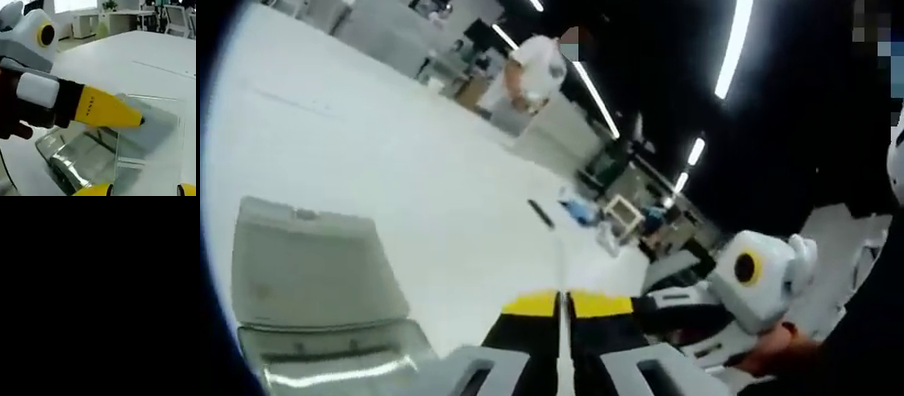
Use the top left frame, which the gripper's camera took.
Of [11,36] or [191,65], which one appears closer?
[11,36]

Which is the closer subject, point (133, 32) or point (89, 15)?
point (133, 32)

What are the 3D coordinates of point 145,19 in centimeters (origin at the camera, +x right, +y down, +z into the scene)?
(117.1, -215.5, 406.0)

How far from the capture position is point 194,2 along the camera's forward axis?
193.6 centimetres

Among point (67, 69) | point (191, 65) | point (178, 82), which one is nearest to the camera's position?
point (178, 82)

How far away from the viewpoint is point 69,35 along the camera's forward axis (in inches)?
194.94

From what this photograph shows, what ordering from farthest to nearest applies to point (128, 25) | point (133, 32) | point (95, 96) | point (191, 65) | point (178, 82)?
point (128, 25) > point (133, 32) > point (191, 65) > point (178, 82) > point (95, 96)

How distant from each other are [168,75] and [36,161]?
0.482m

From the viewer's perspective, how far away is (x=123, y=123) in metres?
0.122

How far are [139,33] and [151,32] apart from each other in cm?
10.2

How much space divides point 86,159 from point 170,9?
2.474 meters

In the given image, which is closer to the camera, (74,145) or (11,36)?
(11,36)

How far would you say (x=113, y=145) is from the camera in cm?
29.7

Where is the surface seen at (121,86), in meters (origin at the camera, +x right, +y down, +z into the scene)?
(0.072, -0.034, 0.504)

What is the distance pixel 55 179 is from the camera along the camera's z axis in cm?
26.5

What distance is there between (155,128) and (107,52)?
29.23 inches

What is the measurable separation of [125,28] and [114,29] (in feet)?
1.255

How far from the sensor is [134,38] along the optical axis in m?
1.065

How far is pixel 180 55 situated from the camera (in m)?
0.699

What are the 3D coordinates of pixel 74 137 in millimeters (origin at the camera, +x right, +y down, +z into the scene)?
(-52, 82, 345)

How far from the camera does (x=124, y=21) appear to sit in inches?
167.88

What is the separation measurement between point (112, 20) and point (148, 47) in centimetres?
366.6

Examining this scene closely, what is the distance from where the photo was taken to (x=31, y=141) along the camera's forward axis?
35.9 centimetres
